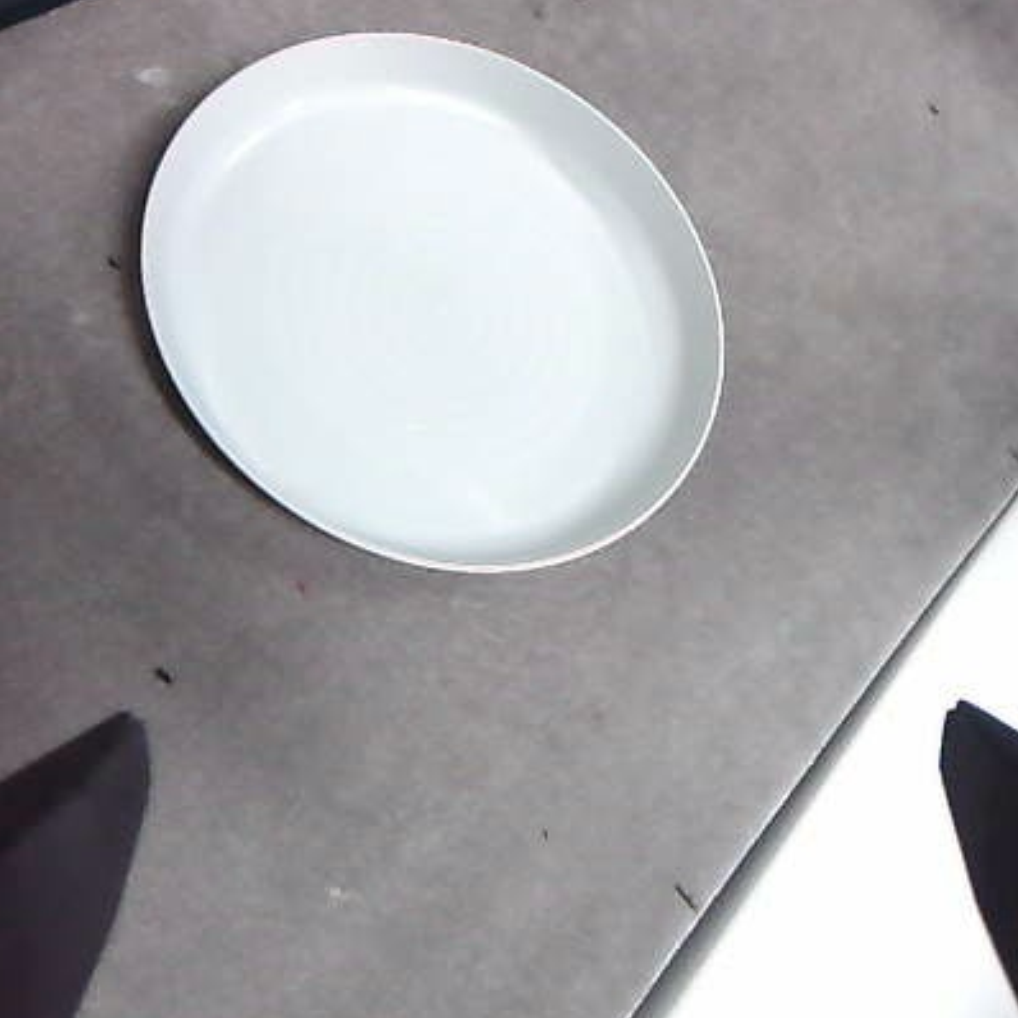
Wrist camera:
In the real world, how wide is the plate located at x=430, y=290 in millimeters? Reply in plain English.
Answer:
The plate located at x=430, y=290: about 186 mm.
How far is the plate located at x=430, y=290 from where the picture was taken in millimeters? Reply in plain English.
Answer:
The depth is 374 mm.
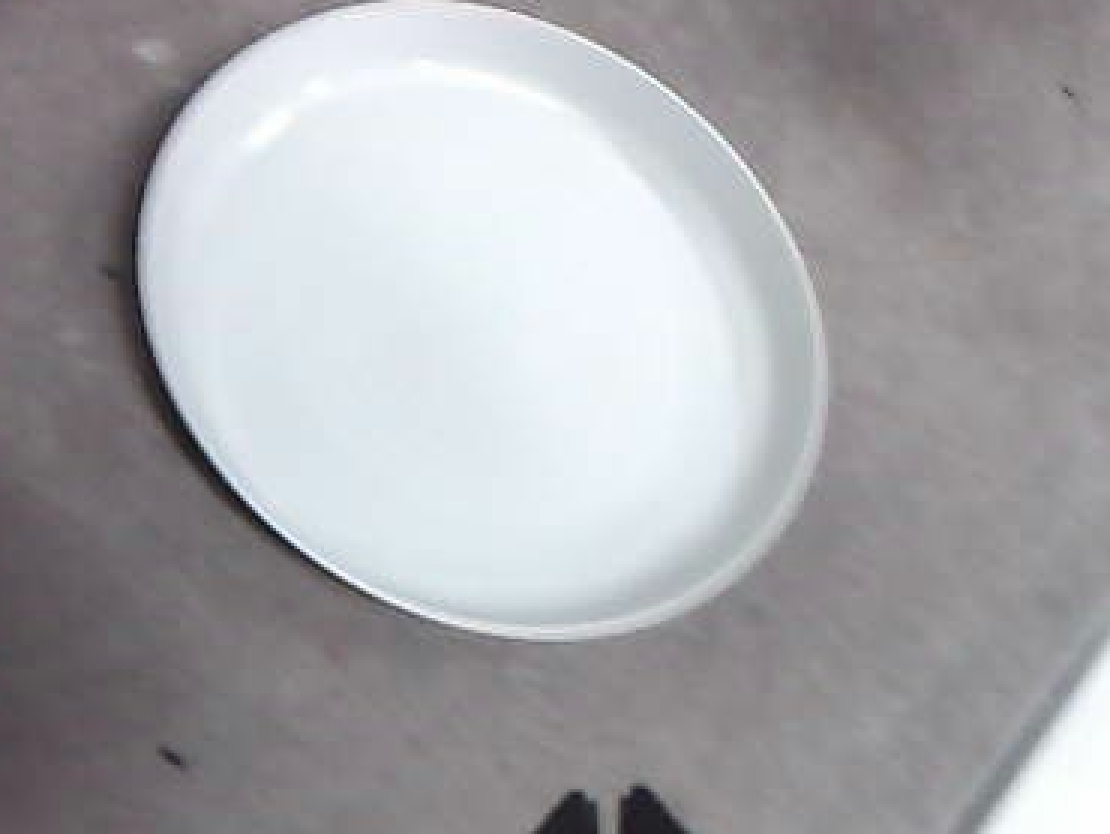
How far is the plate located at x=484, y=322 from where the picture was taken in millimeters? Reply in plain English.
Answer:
The depth is 372 mm.
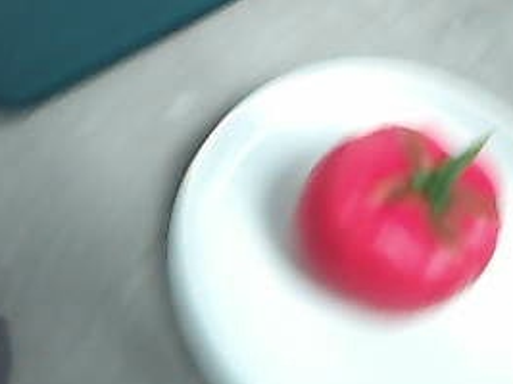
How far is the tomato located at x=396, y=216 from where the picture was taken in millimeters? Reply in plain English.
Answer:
The depth is 327 mm.
